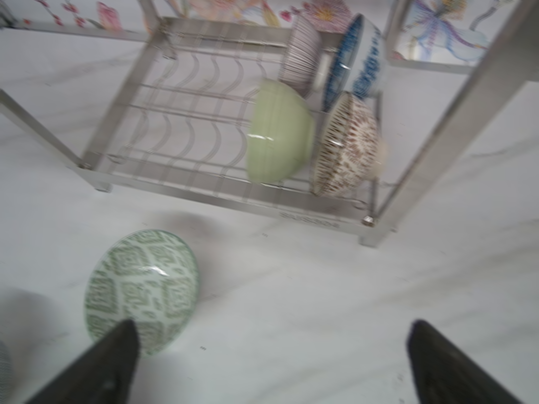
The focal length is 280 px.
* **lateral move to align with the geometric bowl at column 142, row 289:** left by 150 mm
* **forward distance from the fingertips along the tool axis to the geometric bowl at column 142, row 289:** 177 mm
